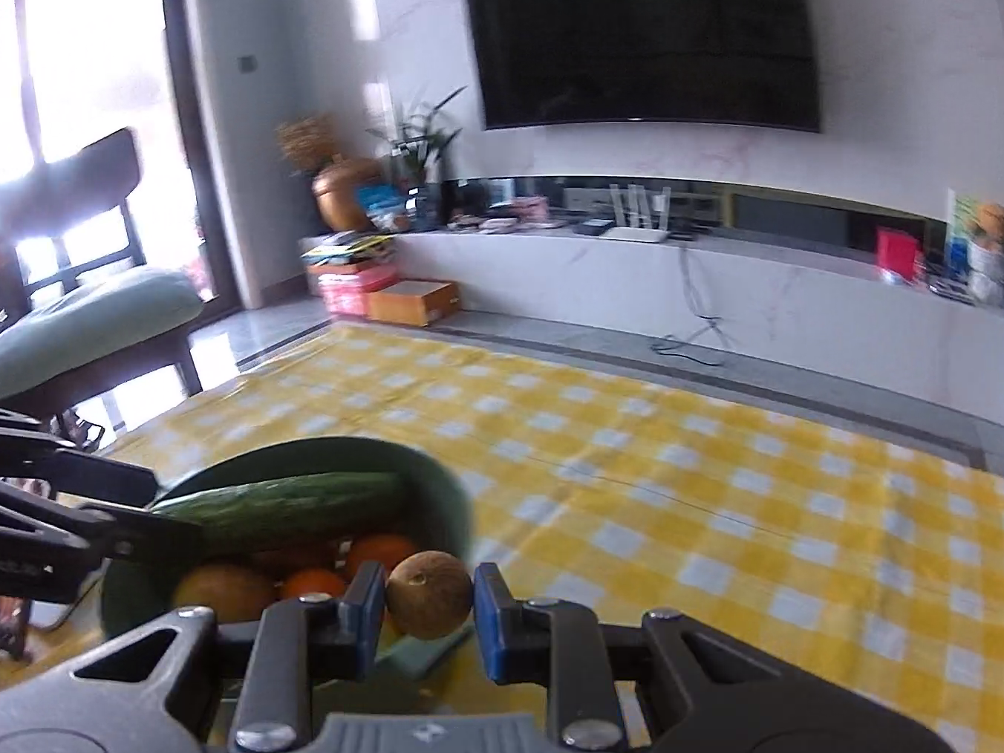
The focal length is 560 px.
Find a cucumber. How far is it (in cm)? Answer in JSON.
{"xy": [267, 514], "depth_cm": 28.4}
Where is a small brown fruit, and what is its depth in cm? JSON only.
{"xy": [428, 592], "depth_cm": 13.6}
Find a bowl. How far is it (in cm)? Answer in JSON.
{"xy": [437, 518], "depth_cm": 30.4}
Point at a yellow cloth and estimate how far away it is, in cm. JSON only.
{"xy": [878, 565], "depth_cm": 26.9}
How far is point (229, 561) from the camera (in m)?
0.288
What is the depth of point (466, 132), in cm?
200.1
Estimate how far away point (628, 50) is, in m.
1.360
